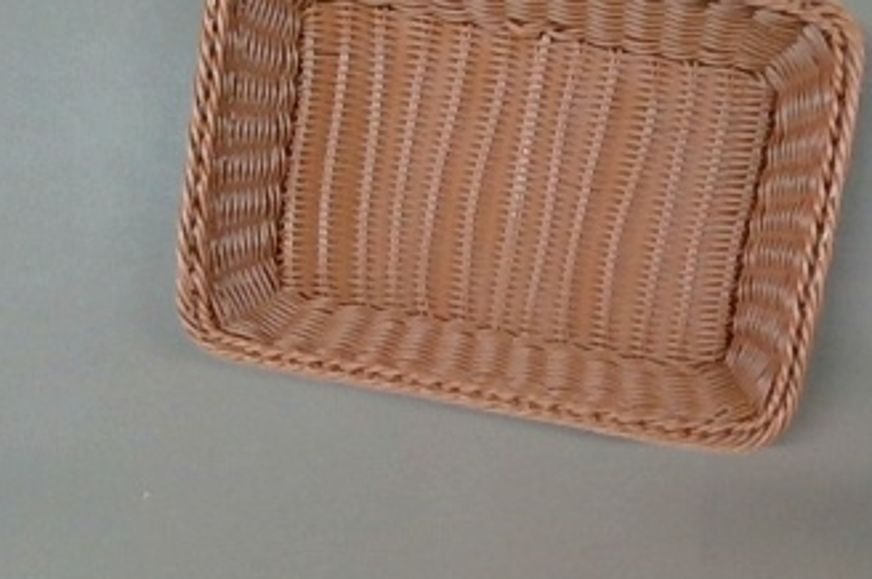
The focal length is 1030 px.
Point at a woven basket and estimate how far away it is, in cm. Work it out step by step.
Position in the image: (506, 173)
Edge pixels: (194, 116), (830, 233)
Apparent span = √((830 − 194)² + (233 − 116)²) = 647 px
Physical span ≈ 34.1 cm
Distance = focal length × physical span ÷ apparent span = 1030 × 34.1 ÷ 647 = 54.3 cm
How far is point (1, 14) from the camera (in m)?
0.601
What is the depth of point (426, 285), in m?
0.613
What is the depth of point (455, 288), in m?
0.613
